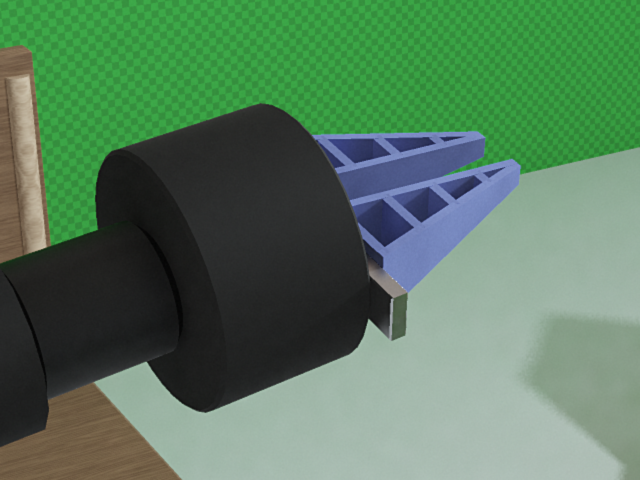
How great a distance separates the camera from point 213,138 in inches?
18.79

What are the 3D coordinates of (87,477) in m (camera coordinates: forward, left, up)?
(1.743, 0.248, -0.253)

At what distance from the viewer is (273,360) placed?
1.553 feet

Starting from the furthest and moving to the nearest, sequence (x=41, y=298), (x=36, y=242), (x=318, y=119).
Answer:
(x=318, y=119) → (x=36, y=242) → (x=41, y=298)

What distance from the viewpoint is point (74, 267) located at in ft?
1.517

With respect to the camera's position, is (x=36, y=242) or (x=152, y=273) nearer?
(x=152, y=273)

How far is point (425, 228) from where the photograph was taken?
49.6 cm

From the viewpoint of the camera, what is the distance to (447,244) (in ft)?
1.680

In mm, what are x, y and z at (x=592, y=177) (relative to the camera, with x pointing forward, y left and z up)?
(3820, -637, 146)

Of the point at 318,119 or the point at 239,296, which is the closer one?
the point at 239,296

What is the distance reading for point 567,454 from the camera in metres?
2.658

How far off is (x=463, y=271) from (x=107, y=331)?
2903 mm

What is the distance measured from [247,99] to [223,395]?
117.27 inches

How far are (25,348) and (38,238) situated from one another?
4.975 feet

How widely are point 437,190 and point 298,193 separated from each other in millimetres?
64

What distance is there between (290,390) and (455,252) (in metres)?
0.686

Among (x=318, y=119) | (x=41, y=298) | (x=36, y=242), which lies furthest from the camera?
(x=318, y=119)

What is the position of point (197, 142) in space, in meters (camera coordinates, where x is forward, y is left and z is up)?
(0.476, 0.036, 0.028)

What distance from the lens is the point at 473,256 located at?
3412mm

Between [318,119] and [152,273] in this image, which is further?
[318,119]

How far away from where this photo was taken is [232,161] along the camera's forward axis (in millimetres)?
469

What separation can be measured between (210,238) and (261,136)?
0.040 metres

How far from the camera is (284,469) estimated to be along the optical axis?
263.8 cm
